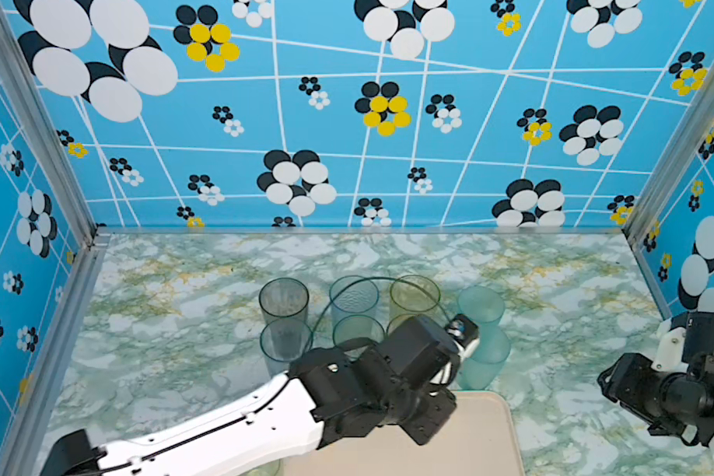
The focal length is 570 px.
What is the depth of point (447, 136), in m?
1.100
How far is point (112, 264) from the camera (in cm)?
118.3
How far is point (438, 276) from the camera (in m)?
1.149
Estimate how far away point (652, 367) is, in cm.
72.5
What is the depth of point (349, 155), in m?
1.130
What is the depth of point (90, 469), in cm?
47.8
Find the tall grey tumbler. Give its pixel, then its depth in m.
(294, 298), 0.968 m
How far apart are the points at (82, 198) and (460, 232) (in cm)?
80.5
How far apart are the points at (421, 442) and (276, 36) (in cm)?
68.5
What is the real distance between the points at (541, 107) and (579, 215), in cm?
30.6
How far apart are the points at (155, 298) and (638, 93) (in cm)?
96.6
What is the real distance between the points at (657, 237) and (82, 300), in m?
1.190
